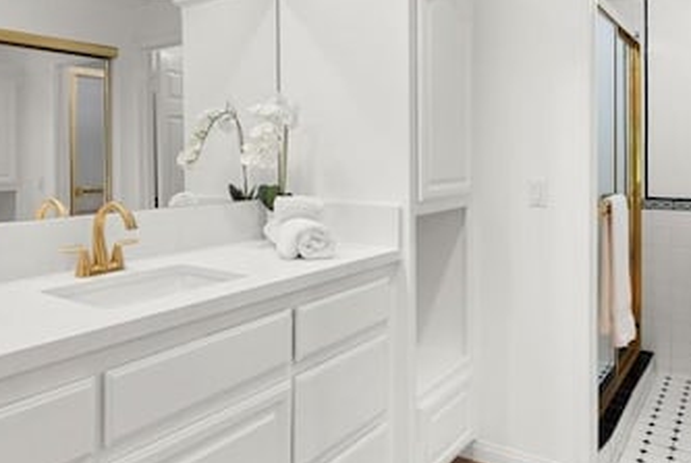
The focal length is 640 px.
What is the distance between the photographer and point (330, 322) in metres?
1.89

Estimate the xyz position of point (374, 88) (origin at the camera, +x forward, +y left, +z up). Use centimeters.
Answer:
(218, -10, 50)

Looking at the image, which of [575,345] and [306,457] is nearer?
[306,457]

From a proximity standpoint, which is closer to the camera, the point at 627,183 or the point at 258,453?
the point at 258,453

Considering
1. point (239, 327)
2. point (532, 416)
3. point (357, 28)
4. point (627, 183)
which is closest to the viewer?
point (239, 327)

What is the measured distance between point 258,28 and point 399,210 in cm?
88

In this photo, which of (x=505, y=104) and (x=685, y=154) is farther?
(x=685, y=154)

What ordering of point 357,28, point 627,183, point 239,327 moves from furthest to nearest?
point 627,183 > point 357,28 > point 239,327

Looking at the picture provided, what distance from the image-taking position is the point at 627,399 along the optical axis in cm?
321

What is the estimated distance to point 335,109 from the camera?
2286 mm

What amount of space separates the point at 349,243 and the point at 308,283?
52 cm

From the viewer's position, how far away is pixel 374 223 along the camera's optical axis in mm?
2226

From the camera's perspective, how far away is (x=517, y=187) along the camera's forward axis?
8.38ft

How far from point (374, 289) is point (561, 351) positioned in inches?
35.6

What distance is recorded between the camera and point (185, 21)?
6.95 feet

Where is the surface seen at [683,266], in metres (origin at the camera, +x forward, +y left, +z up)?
(3.69, -1.92, -0.18)

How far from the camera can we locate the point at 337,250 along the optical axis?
2150mm

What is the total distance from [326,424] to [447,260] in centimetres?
103

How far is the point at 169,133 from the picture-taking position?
2.15 meters

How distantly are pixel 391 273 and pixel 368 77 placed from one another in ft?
2.22

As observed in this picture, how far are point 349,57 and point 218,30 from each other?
483 millimetres

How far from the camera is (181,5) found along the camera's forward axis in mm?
2094

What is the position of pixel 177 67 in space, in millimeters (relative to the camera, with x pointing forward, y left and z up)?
(2151, 581, 570)
